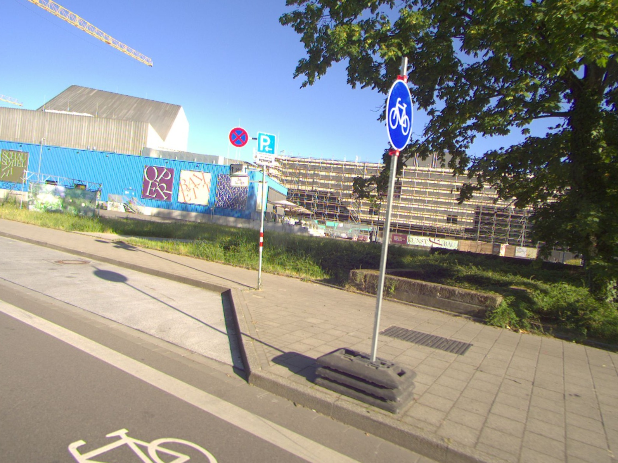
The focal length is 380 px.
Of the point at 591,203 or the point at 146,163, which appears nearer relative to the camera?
the point at 591,203

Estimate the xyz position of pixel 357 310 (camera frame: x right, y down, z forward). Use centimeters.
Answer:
(91, 140, 701)

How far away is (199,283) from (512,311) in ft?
21.4

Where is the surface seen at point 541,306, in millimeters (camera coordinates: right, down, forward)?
(4986, 1543, 7952)

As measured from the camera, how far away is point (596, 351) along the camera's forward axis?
18.6 feet

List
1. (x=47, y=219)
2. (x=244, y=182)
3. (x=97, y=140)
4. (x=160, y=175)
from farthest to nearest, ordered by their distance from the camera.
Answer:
(x=97, y=140) > (x=160, y=175) > (x=47, y=219) > (x=244, y=182)

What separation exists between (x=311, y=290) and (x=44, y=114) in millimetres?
89635

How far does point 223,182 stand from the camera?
52.7 m

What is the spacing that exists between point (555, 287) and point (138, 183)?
177 feet

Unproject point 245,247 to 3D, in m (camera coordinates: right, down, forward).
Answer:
(-2.00, 0.50, 12.29)

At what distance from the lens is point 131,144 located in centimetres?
7568

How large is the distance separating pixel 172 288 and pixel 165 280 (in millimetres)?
872

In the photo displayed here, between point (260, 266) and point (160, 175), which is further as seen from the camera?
point (160, 175)

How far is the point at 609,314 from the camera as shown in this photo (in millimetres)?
6830

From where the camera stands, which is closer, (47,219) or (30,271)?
(30,271)

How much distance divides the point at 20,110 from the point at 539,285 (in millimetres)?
95888

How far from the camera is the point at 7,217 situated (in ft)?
67.5

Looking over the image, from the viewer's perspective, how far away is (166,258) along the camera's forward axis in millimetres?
11976

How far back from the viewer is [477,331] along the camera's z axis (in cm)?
626

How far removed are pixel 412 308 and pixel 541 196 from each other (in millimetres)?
6862

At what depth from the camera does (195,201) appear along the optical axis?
175 feet

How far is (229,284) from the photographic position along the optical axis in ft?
28.6

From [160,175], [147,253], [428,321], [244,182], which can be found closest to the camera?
[428,321]
